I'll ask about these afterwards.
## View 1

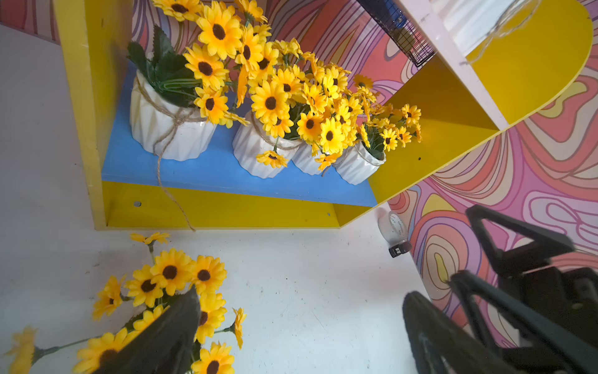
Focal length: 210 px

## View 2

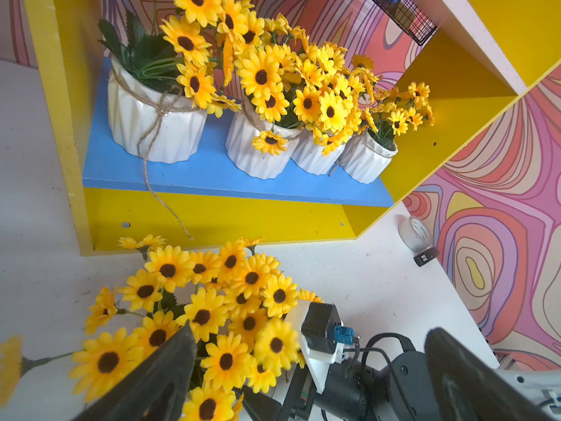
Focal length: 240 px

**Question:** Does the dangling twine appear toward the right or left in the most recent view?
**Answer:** left

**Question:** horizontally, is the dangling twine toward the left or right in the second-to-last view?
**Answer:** right

